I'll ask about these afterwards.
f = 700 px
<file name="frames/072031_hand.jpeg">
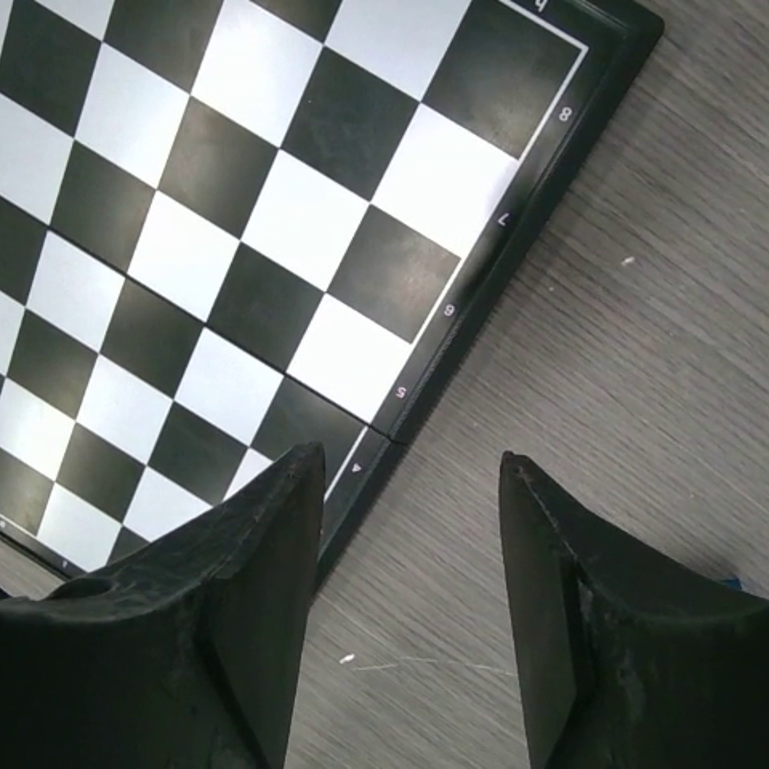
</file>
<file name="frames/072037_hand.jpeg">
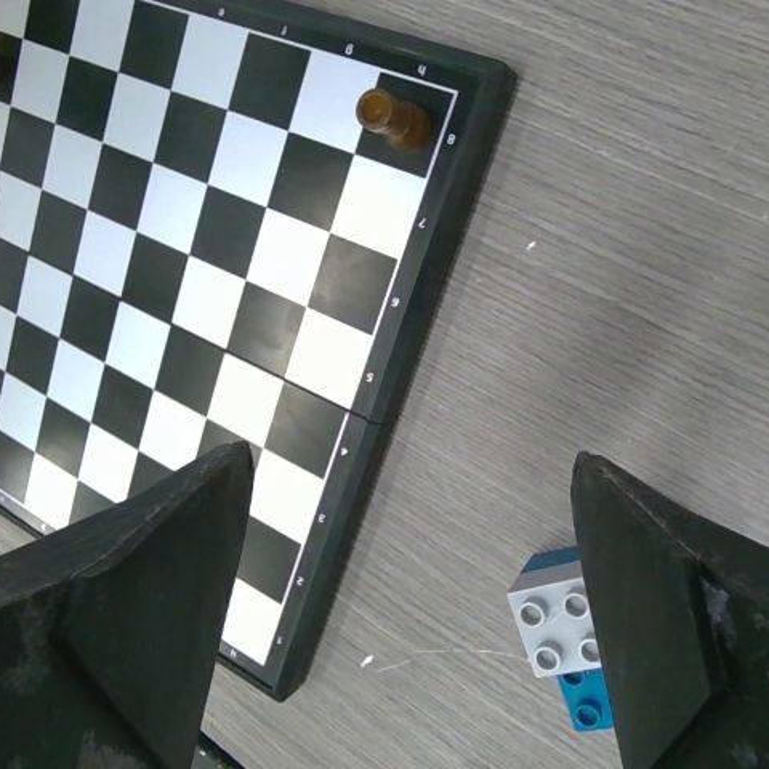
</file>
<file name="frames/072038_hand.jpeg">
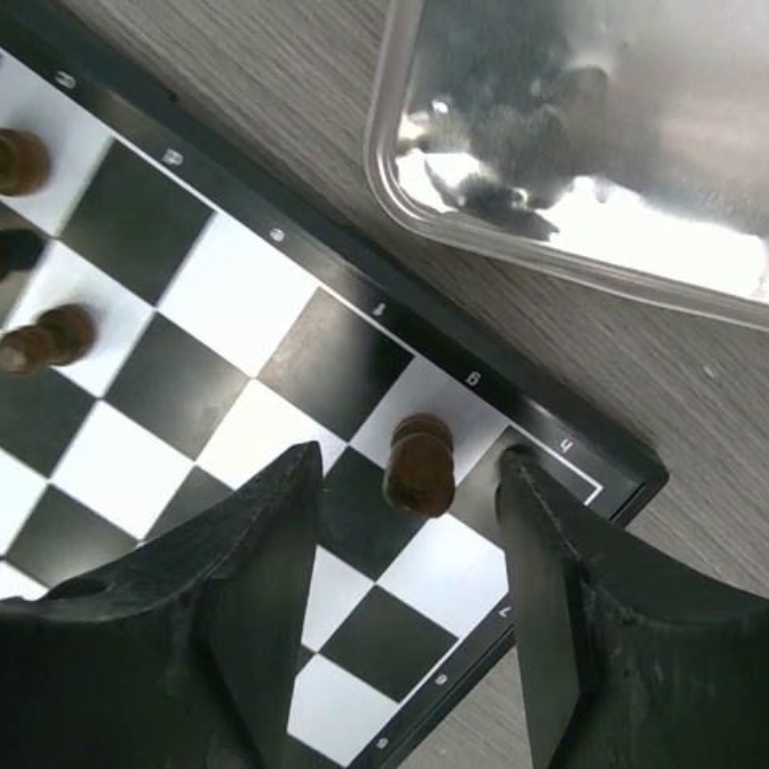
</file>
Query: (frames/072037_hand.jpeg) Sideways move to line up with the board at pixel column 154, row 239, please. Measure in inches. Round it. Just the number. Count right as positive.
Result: -5
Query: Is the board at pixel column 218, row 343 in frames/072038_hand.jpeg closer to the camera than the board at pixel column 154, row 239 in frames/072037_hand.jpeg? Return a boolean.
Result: True
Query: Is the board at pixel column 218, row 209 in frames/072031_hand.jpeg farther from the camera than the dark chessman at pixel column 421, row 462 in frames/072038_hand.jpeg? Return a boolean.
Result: True
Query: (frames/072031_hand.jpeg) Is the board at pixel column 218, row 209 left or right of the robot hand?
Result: left
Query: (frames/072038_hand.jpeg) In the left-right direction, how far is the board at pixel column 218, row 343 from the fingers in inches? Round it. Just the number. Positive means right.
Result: -2
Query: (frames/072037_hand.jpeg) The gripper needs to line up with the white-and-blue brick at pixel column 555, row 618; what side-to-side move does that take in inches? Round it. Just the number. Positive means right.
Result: 2
